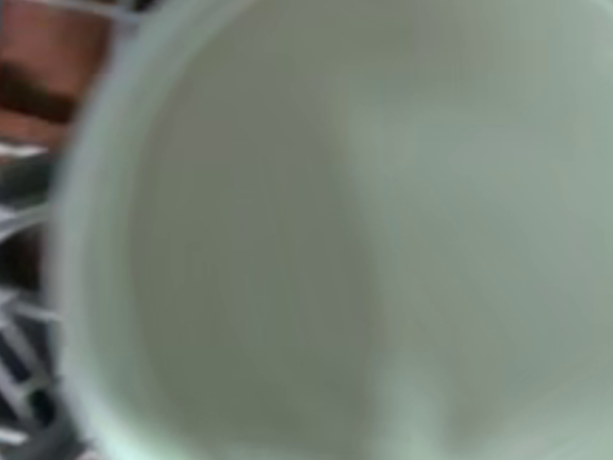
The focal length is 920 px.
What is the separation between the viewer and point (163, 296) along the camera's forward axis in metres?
0.126

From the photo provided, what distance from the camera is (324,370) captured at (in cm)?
12.4

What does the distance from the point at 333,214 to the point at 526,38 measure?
0.115 ft

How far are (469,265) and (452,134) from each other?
17 millimetres

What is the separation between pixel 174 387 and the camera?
0.125 m

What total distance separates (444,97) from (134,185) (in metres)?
0.042

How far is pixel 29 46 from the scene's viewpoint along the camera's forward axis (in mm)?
245

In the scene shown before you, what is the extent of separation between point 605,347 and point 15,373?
17.2cm

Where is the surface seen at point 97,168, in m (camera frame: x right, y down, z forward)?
(-0.027, -0.008, 0.124)

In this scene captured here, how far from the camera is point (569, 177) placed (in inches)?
4.80

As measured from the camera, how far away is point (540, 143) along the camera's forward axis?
122 millimetres

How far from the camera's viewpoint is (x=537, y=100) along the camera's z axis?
0.123 metres

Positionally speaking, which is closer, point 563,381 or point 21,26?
point 563,381

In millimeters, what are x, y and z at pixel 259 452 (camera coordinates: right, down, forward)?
(-6, 30, 124)

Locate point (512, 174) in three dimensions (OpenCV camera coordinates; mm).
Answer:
(28, -7, 122)

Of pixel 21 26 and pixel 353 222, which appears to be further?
pixel 21 26

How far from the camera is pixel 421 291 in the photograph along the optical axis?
4.81 inches

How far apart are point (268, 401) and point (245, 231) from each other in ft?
0.076

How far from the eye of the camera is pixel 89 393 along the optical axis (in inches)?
4.96

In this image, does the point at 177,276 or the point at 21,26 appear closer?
the point at 177,276

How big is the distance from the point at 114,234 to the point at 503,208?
0.169ft
